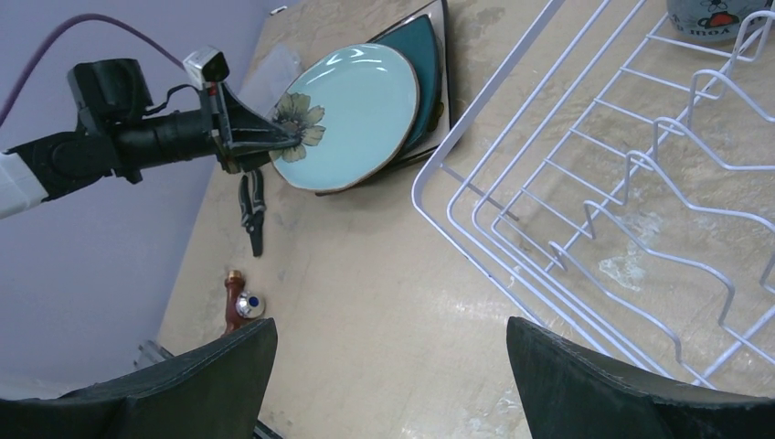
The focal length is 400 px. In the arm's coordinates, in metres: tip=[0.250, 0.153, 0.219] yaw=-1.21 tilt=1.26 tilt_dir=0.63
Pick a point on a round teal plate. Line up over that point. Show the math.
Round teal plate: at (348, 104)
Spot straight below the gripper: (569, 361)
Offset right in the image ≈ -0.184 m
Offset up in the image ≈ 0.306 m
Image right, in the arm's axes = (cos(yaw), sin(yaw)) = (cos(-1.21), sin(-1.21)) = (0.353, -0.936)
Image up, in the arm's axes = (-sin(yaw), cos(yaw)) = (0.936, 0.353)
Move = offset right * image right + offset up * image up = -0.184 * (0.353, -0.936) + 0.306 * (0.936, 0.353) = (0.221, 0.280) m
Goal = tip + move = (0.250, 0.153) + (0.221, 0.280) = (0.471, 0.433) m
Distance to move = sqrt(0.221^2 + 0.280^2) = 0.357 m
Already lined up (within 0.02 m)? 0.357 >= 0.02, so no
